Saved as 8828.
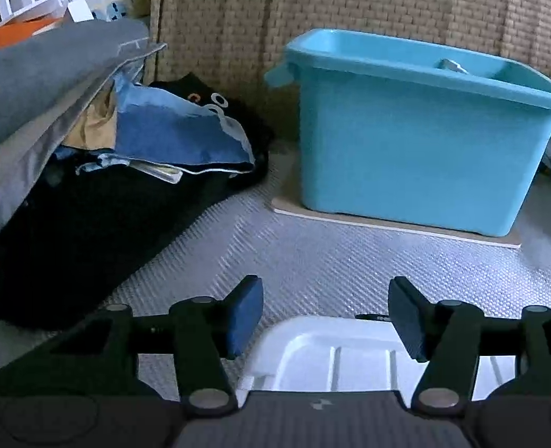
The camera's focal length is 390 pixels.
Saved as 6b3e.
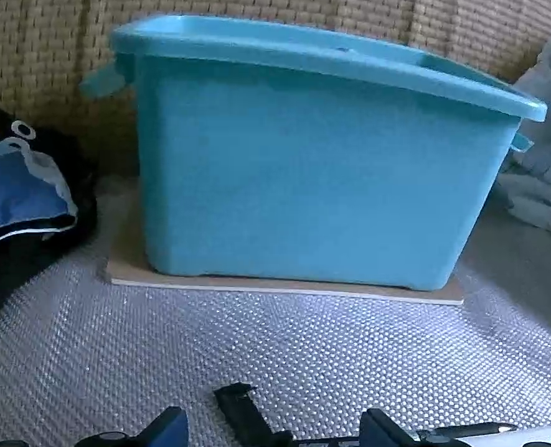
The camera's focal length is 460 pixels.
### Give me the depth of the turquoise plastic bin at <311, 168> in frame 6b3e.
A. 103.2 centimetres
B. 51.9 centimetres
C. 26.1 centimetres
C.

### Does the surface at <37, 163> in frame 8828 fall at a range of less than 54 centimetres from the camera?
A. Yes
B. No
A.

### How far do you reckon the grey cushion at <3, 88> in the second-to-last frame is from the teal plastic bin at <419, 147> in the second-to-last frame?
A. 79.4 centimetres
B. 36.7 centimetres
B.

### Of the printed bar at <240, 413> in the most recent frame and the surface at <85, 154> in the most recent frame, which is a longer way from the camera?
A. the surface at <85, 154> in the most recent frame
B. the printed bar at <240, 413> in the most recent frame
A.

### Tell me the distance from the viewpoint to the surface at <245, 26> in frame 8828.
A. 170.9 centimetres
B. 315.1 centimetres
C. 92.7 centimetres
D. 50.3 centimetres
D.

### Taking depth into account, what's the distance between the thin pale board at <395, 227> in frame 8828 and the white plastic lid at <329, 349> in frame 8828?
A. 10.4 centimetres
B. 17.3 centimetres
B.

